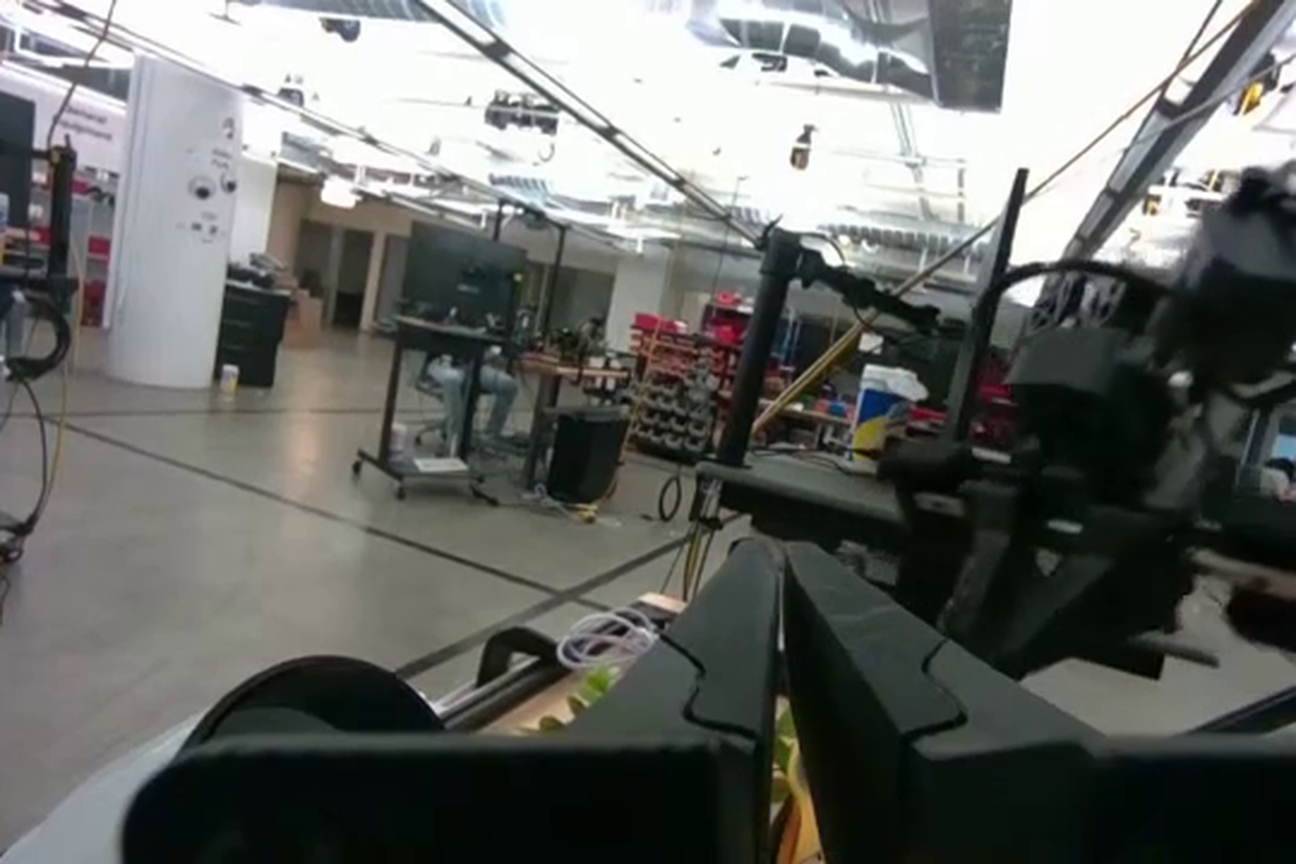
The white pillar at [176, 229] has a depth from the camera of 4.109 m.
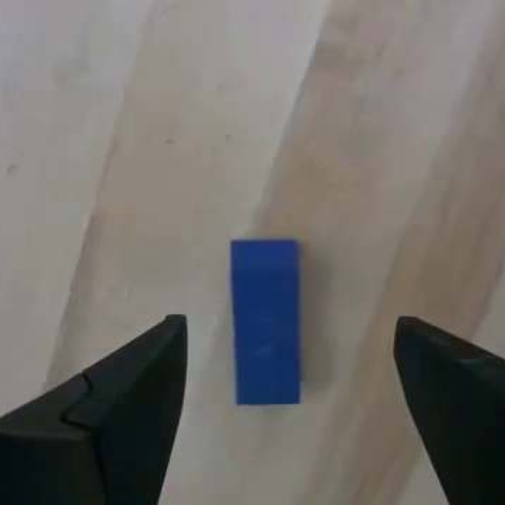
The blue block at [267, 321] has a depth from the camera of 0.143 m.
